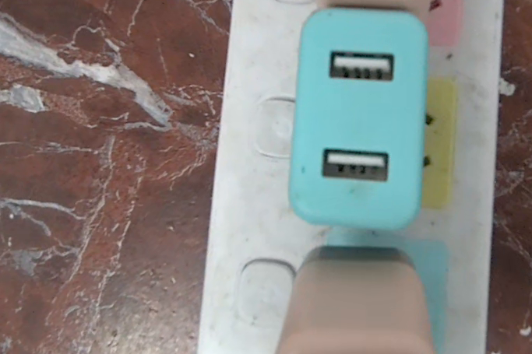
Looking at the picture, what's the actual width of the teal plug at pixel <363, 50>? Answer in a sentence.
The teal plug at pixel <363, 50> is approximately 25 mm in width.
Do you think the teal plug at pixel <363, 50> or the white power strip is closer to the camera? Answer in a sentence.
Between the teal plug at pixel <363, 50> and the white power strip, the lens is nearest to the teal plug.
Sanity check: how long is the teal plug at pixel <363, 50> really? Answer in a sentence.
The length of the teal plug at pixel <363, 50> is about 40 mm.
